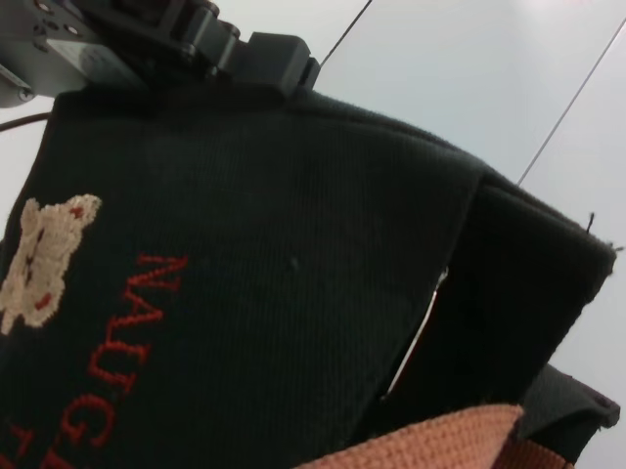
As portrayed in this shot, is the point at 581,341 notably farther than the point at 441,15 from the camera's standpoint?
No

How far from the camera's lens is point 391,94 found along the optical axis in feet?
2.51

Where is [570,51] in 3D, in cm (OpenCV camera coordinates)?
(28.8, -21.2, 68.6)

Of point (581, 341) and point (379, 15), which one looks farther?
point (379, 15)

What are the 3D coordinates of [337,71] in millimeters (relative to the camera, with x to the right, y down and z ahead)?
(25, -227, 822)

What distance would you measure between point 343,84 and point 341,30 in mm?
104

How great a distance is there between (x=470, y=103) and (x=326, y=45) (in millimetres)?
244

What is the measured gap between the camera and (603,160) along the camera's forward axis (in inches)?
24.14

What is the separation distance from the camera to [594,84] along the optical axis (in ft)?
2.16

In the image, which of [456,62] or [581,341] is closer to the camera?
[581,341]

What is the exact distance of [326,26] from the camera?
842mm

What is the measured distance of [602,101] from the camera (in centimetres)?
64.5

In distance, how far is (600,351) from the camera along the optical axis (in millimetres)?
533

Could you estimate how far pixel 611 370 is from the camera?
0.52 m

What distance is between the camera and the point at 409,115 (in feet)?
2.42

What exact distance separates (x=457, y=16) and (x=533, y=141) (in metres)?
0.23

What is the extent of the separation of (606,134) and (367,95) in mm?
295

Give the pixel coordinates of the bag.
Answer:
(293, 244)
